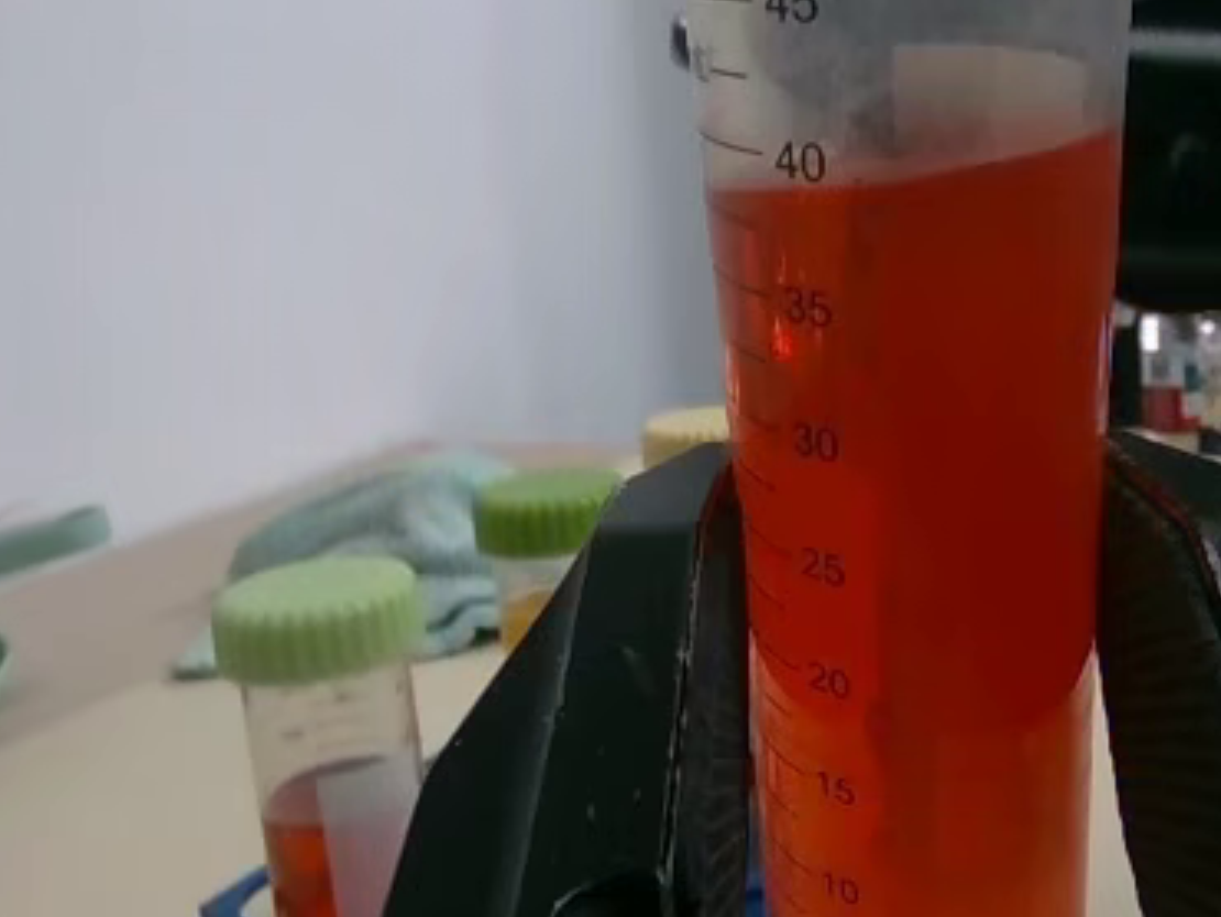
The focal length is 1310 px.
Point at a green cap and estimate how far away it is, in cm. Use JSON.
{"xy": [325, 618], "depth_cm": 21.4}
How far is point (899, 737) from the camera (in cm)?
9.0
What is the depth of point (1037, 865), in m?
0.097
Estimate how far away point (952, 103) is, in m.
0.074
